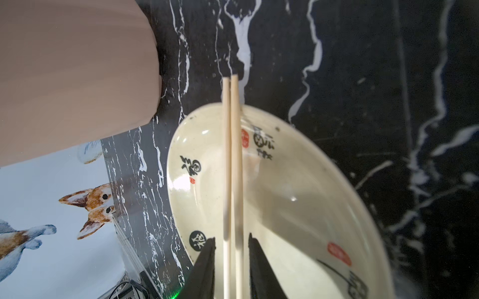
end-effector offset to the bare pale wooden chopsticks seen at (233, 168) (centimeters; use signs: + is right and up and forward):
0.0, 3.6, 2.1
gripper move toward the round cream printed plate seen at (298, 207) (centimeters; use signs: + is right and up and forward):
3.3, 2.6, 0.2
